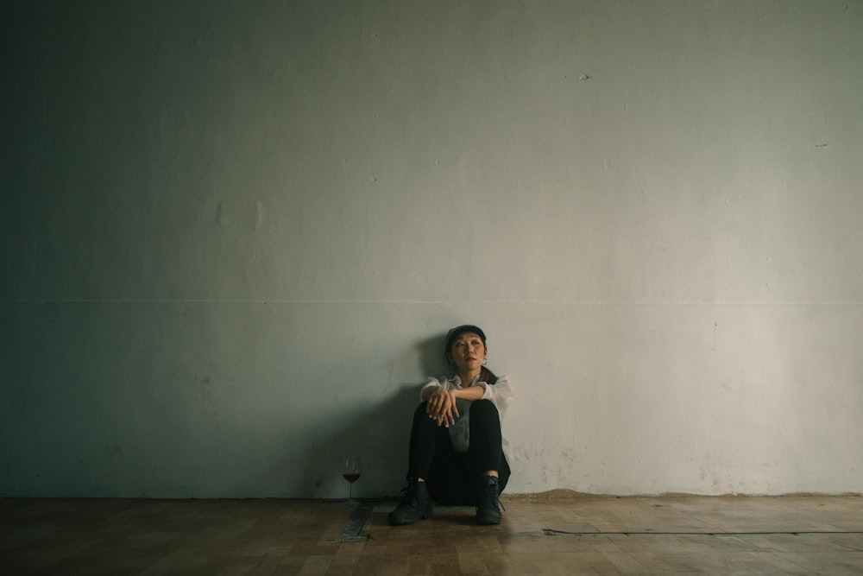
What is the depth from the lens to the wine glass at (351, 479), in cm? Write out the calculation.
Edge pixels: (345, 459), (352, 501)
Physical size across the line of sight ≈ 20.4 cm
Size in the image = √((352 − 345)² + (501 − 459)²) = 43 px
Focal length ≈ 540 px
Distance from the camera = focal length × physical size / size in the image = 540 × 20.4 / 43 = 256.2 cm
